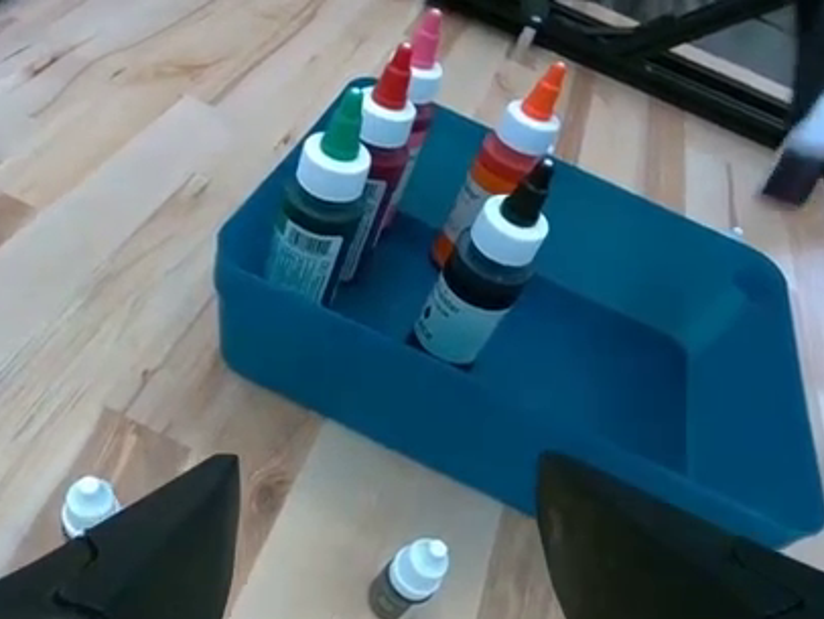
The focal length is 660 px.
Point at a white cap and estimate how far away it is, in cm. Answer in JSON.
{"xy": [92, 494], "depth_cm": 21.2}
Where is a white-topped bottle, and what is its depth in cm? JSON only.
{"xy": [406, 581], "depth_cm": 23.0}
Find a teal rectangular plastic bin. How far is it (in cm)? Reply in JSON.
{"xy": [634, 376], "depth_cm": 37.6}
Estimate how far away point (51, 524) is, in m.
0.240
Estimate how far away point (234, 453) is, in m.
0.279
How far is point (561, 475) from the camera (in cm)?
9.6
